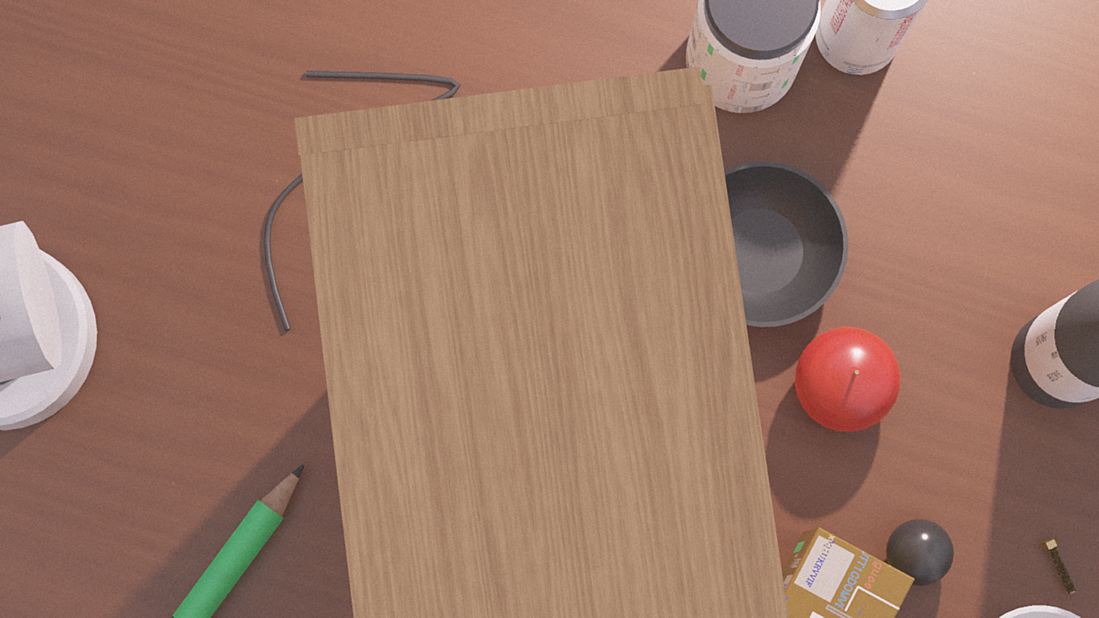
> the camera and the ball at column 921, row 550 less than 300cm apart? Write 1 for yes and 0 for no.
1
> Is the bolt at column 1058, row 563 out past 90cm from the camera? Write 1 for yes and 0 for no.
1
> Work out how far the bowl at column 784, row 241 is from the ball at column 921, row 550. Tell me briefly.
Somewhere around 21cm.
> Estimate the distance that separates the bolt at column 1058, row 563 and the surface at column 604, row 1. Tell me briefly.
It's about 44cm.
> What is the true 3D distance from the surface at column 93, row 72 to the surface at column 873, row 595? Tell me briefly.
~57cm
